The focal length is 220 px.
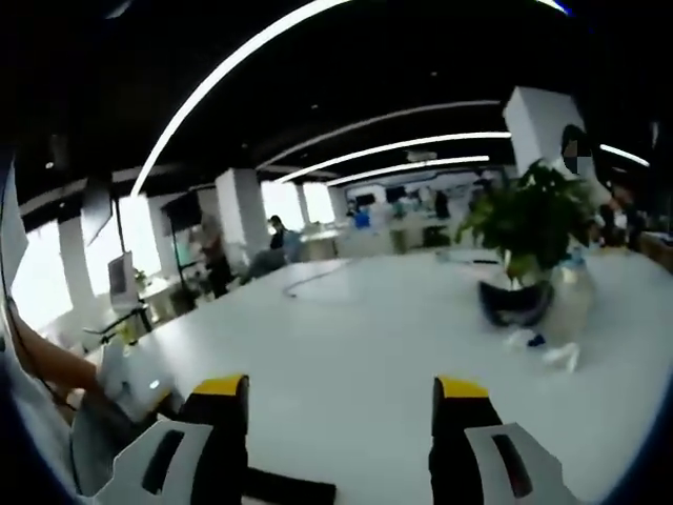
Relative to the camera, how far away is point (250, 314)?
0.721m

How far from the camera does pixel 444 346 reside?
1.197ft

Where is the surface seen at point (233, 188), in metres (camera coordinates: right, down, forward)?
(-1.812, -1.408, 3.354)

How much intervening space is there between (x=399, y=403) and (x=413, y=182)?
4554 mm

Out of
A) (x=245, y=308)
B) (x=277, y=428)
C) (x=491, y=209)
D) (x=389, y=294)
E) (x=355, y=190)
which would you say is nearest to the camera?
(x=277, y=428)

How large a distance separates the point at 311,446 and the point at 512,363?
32.8cm

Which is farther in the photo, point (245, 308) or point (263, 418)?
point (245, 308)

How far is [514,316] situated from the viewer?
1.154 feet

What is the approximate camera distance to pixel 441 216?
2891 millimetres

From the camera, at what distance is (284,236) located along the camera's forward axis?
291.3 centimetres

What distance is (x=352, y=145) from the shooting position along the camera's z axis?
3787 millimetres

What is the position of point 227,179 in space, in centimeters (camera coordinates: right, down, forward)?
(-197.9, -161.9, 336.5)

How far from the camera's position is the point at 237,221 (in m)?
3.491

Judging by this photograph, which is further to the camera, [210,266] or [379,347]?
[210,266]

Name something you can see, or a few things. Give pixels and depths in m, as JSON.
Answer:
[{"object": "potted plant", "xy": [521, 238], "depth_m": 0.334}, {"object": "desk", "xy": [347, 326], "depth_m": 0.527}]

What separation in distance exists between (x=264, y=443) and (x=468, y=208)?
10.689ft

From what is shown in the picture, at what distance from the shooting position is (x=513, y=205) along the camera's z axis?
336 millimetres

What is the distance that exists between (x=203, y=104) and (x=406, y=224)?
3.067 meters
